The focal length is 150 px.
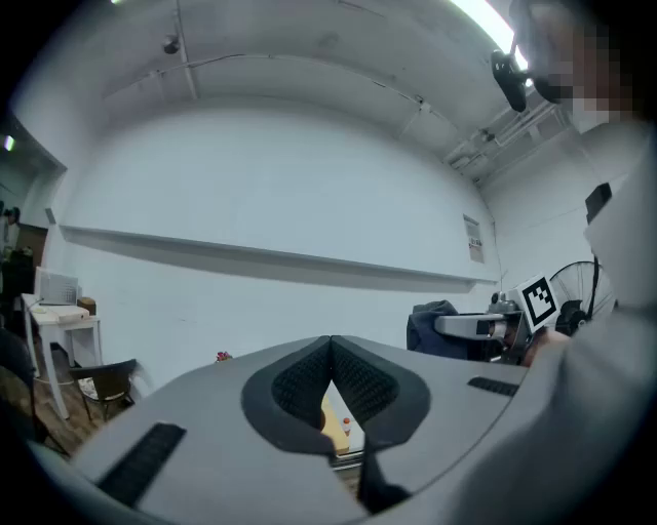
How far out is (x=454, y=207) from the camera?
145.9 cm

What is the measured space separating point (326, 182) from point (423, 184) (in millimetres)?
1082

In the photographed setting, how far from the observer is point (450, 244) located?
1295mm

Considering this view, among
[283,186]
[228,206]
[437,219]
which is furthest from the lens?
[437,219]

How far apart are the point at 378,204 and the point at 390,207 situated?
0.12 meters

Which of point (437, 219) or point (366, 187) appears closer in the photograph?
point (366, 187)

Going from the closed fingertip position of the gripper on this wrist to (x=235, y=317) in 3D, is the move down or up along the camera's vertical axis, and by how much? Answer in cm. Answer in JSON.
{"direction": "down", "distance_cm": 30.5}

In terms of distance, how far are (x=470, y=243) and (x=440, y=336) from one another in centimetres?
198.3

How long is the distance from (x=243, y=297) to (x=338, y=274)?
2.168 ft

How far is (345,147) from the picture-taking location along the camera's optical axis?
117.4 cm

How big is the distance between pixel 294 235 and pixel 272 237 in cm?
12.8

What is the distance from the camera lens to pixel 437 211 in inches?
52.83

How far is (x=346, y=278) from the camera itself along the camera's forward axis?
3.631 ft

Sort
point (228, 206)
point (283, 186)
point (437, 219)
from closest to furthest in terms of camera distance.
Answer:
point (228, 206)
point (283, 186)
point (437, 219)

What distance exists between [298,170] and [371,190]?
0.58 m

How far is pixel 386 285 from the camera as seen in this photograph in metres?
1.18

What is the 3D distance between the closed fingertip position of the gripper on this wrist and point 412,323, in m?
0.16

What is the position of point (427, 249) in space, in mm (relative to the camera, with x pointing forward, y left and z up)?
(1183, -835, 106)

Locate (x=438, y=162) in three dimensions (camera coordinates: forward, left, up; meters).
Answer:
(1.614, -1.481, 1.354)

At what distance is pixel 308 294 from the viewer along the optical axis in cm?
101.9

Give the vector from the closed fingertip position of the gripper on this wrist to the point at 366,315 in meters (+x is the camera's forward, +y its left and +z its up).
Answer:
(0.984, -0.271, -0.344)

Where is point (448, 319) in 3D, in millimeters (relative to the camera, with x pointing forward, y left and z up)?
(179, -168, -81)

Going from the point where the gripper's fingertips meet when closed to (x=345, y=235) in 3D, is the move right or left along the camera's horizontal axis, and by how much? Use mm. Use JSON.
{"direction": "right", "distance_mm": 96}

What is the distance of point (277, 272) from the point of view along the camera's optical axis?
3.261ft

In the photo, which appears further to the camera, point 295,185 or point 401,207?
point 401,207

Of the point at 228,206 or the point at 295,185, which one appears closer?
the point at 228,206

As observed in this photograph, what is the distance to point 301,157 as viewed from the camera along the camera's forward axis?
1031mm
